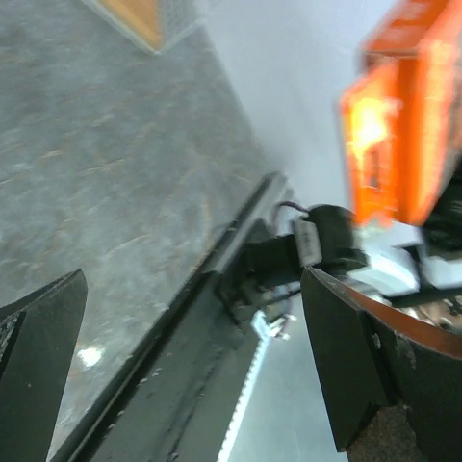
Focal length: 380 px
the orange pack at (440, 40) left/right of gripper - Right.
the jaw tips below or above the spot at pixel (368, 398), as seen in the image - Above.
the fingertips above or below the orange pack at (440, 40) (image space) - Below.
